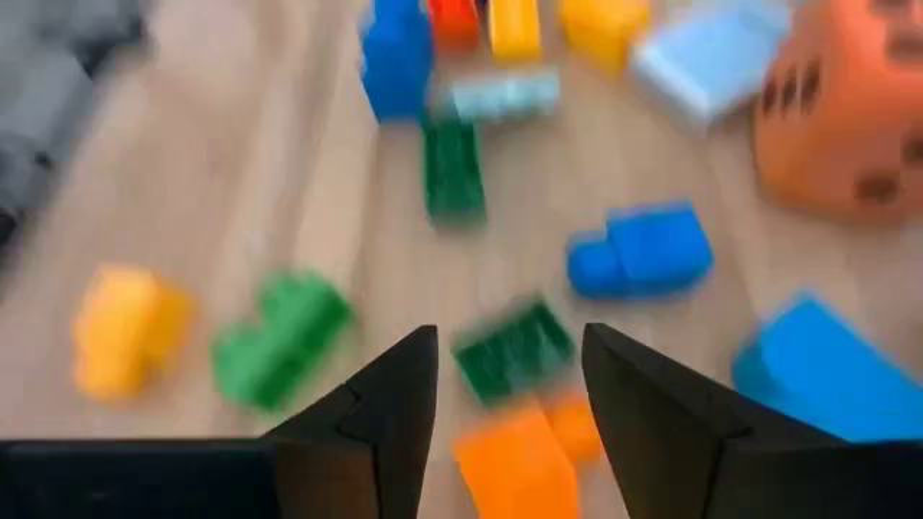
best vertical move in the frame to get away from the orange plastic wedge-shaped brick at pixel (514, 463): up
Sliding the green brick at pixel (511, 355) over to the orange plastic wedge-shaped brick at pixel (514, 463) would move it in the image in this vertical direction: down.
